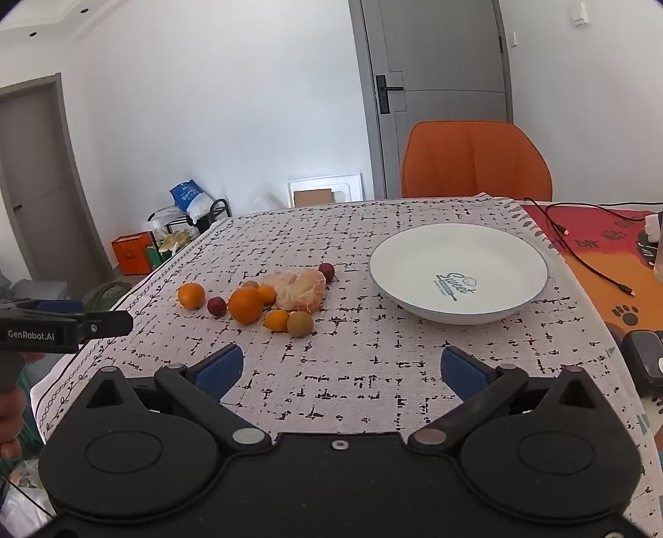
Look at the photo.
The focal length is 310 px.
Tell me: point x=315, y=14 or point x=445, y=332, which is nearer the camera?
point x=445, y=332
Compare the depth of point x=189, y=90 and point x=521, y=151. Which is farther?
point x=189, y=90
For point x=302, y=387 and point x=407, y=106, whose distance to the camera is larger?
point x=407, y=106
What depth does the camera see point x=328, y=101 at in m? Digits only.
1.61
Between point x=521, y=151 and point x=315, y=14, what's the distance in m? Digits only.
1.44
